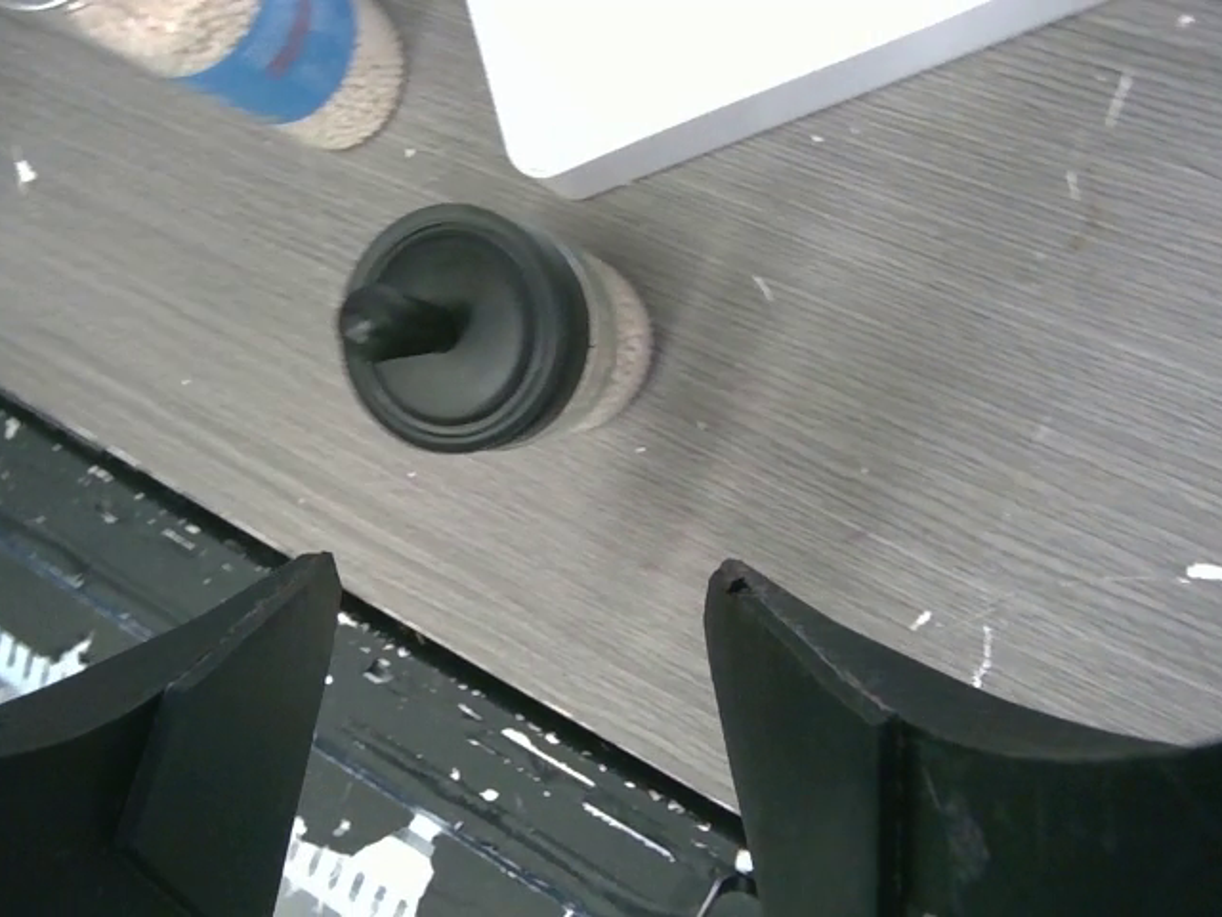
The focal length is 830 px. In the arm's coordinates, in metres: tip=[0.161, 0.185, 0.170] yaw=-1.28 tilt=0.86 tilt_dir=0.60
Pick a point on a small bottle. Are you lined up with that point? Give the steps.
Small bottle: at (294, 58)
Spot straight below the gripper: (664, 489)
Error right in the image ~ -0.104 m
Error up in the image ~ 0.139 m
Image right, in the arm's axes = (cos(yaw), sin(yaw)) = (cos(-1.28), sin(-1.28)) = (0.287, -0.958)
Image up, in the arm's axes = (-sin(yaw), cos(yaw)) = (0.958, 0.287)
Move = error right * image right + error up * image up = -0.104 * (0.287, -0.958) + 0.139 * (0.958, 0.287) = (0.103, 0.140) m
New position = tip + move = (0.161, 0.185) + (0.103, 0.140) = (0.264, 0.325) m
Length of the move = sqrt(0.103**2 + 0.140**2) = 0.174 m
Lined up (within 0.02 m)? 0.174 >= 0.02, so no
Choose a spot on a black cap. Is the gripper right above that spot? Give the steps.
Black cap: at (464, 319)
Spot straight below the gripper: (664, 489)
Error right in the image ~ -0.028 m
Error up in the image ~ 0.050 m
Image right, in the arm's axes = (cos(yaw), sin(yaw)) = (cos(-1.28), sin(-1.28)) = (0.287, -0.958)
Image up, in the arm's axes = (-sin(yaw), cos(yaw)) = (0.958, 0.287)
Move = error right * image right + error up * image up = -0.028 * (0.287, -0.958) + 0.050 * (0.958, 0.287) = (0.040, 0.041) m
New position = tip + move = (0.161, 0.185) + (0.040, 0.041) = (0.201, 0.226) m
Length of the move = sqrt(0.040**2 + 0.041**2) = 0.057 m
Lined up (within 0.02 m)? 0.057 >= 0.02, so no
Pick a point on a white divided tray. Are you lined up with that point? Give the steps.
White divided tray: at (632, 81)
Spot straight below the gripper: (664, 489)
Error right in the image ~ -0.002 m
Error up in the image ~ 0.128 m
Image right, in the arm's axes = (cos(yaw), sin(yaw)) = (cos(-1.28), sin(-1.28)) = (0.287, -0.958)
Image up, in the arm's axes = (-sin(yaw), cos(yaw)) = (0.958, 0.287)
Move = error right * image right + error up * image up = -0.002 * (0.287, -0.958) + 0.128 * (0.958, 0.287) = (0.122, 0.039) m
New position = tip + move = (0.161, 0.185) + (0.122, 0.039) = (0.283, 0.224) m
Length of the move = sqrt(0.122**2 + 0.039**2) = 0.128 m
Lined up (within 0.02 m)? 0.128 >= 0.02, so no
